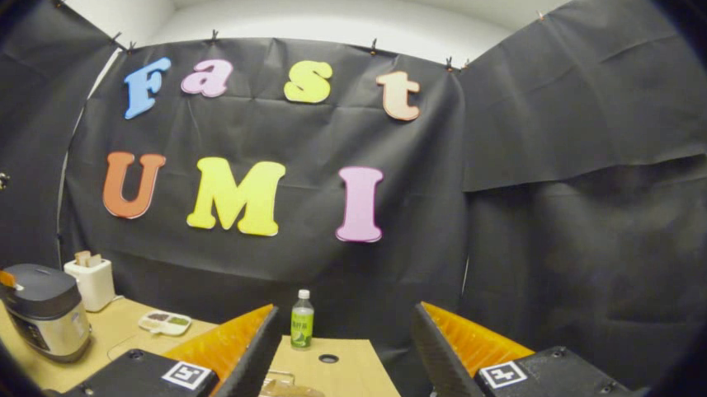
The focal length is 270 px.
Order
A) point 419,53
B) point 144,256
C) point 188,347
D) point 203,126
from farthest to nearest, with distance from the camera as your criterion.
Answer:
point 419,53 → point 203,126 → point 144,256 → point 188,347

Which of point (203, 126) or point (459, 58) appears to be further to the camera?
point (459, 58)

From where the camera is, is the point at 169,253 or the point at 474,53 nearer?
the point at 169,253

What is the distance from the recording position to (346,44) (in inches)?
43.28

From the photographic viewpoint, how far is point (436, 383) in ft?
0.284

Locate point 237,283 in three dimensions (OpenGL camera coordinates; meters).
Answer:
(-0.417, -0.347, -0.849)

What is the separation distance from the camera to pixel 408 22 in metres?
1.217

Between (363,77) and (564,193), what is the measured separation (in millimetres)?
964

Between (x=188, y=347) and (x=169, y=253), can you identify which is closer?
(x=188, y=347)

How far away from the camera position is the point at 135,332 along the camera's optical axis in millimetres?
466

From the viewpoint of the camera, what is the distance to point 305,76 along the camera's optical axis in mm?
1037

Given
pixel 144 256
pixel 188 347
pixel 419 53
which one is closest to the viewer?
pixel 188 347

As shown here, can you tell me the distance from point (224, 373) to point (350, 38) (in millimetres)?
1466

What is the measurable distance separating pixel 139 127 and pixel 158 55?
1.561ft

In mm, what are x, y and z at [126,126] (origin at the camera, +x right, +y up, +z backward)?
(-1011, 384, -823)

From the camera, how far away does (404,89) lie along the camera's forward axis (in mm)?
1094

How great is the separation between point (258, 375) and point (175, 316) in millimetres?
866

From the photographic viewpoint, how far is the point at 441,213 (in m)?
1.000

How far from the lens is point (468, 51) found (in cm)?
121.6

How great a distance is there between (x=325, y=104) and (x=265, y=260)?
740 millimetres

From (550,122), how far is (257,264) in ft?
3.740

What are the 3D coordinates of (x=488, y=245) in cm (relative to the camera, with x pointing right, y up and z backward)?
(49.1, -18.6, -86.2)

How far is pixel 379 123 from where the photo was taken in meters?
1.041
